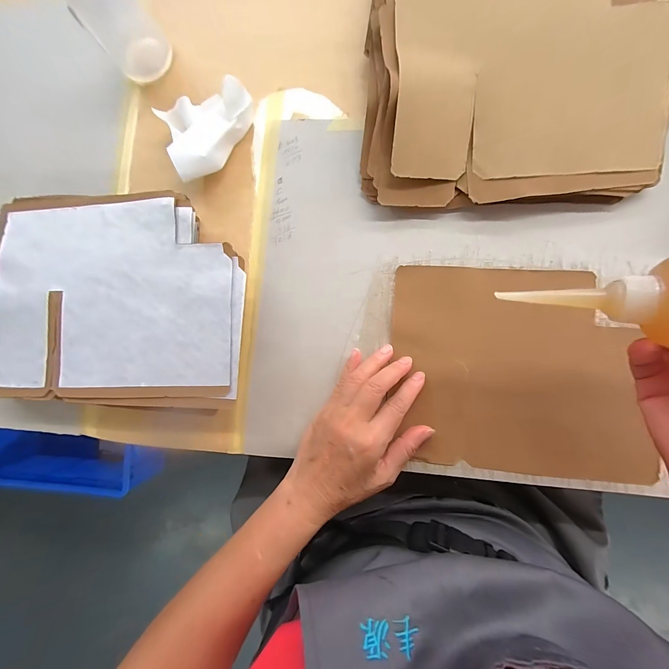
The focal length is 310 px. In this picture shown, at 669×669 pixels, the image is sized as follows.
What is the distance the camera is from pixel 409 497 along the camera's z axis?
1.100ft

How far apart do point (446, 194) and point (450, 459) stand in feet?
0.840

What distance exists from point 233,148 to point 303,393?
0.276 m

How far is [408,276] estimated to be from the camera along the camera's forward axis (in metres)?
0.311

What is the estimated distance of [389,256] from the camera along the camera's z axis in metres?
0.314

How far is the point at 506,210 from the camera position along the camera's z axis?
30.9 centimetres

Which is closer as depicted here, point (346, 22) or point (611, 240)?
point (611, 240)

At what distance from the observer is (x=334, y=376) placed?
12.06 inches

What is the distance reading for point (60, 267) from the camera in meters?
0.292

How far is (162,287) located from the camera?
283 millimetres

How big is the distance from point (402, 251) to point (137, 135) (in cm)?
32.9

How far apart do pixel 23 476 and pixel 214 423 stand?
102.3 cm

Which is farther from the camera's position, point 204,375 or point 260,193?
point 260,193

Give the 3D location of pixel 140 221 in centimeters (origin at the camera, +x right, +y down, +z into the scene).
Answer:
(-18.2, -10.6, 28.7)

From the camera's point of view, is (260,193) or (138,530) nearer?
(260,193)

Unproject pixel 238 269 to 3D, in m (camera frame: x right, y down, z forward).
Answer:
(-0.088, -0.059, 0.279)

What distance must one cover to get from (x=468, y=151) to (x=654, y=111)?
0.165 m

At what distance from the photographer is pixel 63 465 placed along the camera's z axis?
3.040 feet

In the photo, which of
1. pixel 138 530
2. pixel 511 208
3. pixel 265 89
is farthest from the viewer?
pixel 138 530

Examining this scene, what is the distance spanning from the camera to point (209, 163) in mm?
314

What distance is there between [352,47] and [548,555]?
56.6 cm

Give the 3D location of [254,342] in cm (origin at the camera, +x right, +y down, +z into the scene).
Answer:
(-8.4, 0.8, 31.8)

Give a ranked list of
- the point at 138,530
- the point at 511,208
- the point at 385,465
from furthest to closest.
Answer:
the point at 138,530
the point at 511,208
the point at 385,465
